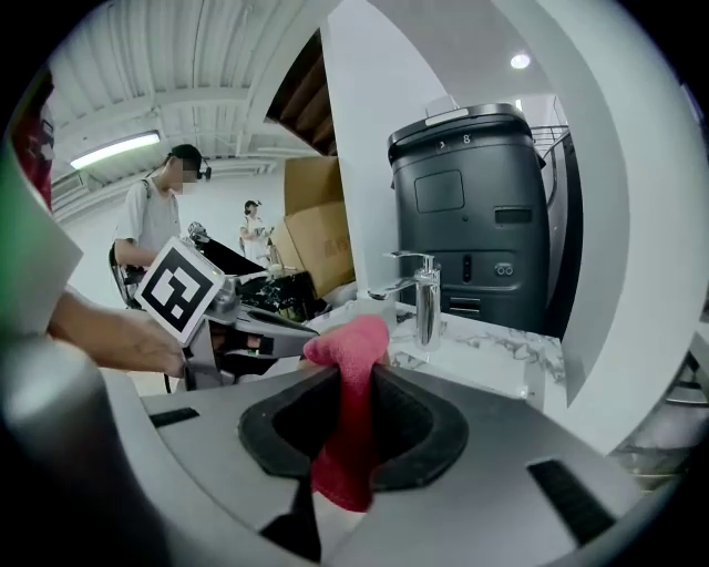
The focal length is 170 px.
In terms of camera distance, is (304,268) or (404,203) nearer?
(404,203)

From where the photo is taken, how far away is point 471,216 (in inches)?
17.11

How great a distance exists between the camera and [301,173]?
64.6cm

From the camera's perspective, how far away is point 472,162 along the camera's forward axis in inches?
14.92

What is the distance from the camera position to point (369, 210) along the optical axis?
0.767 metres

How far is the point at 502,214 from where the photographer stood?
1.241 feet

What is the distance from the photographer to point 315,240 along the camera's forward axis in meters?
0.855

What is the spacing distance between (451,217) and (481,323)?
35.8cm

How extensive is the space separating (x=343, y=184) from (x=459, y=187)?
1.772 ft

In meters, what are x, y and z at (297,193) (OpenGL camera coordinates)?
(-0.279, 0.416, -0.703)

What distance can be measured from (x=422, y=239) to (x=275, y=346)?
558mm

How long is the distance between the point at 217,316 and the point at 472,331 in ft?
1.209

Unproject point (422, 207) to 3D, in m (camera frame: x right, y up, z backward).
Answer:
(0.225, 0.257, -0.526)

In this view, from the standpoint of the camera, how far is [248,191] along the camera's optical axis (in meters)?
2.422

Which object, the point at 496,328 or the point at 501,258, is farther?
the point at 501,258

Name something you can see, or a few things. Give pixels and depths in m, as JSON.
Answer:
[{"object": "cloth", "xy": [345, 432], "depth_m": 0.094}]

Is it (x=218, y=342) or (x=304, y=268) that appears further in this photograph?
(x=304, y=268)

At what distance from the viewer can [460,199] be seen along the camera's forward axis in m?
0.439
